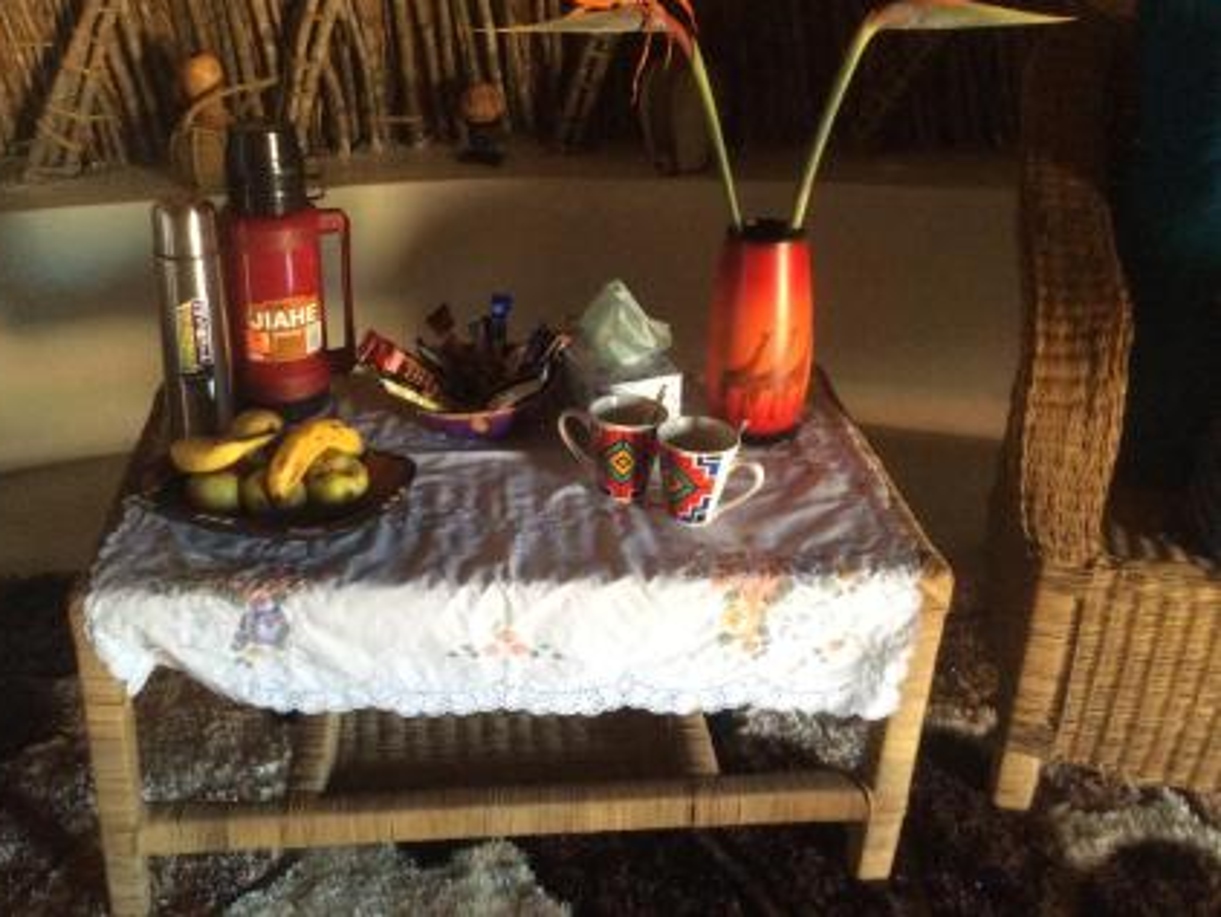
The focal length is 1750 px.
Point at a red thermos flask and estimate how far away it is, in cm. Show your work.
Position in the image: (279, 273)
Edge pixels: (261, 122), (296, 418)
Apparent size = √((296 − 261)² + (418 − 122)²) = 298 px
Actual size ≈ 34.0 cm
Depth = focal length × actual size / apparent size = 1750 × 34.0 / 298 = 199.7 cm
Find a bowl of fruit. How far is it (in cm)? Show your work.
Position in the image: (279, 478)
Edge pixels: (149, 490), (415, 472)
Apparent size = √((415 − 149)² + (490 − 472)²) = 267 px
Actual size ≈ 28.5 cm
Depth = focal length × actual size / apparent size = 1750 × 28.5 / 267 = 186.8 cm
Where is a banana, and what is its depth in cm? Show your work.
Position in the image: (212, 452)
Edge pixels: (172, 458), (276, 438)
Apparent size = √((276 − 172)² + (458 − 438)²) = 106 px
Actual size ≈ 11.4 cm
Depth = focal length × actual size / apparent size = 1750 × 11.4 / 106 = 188.2 cm
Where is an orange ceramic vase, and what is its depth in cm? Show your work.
Position in the image: (762, 331)
Edge pixels: (756, 438), (765, 221)
Apparent size = √((765 − 756)² + (438 − 221)²) = 217 px
Actual size ≈ 24.6 cm
Depth = focal length × actual size / apparent size = 1750 × 24.6 / 217 = 198.4 cm
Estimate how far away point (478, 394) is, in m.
2.10
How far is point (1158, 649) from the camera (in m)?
1.99
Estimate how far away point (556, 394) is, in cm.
215.9
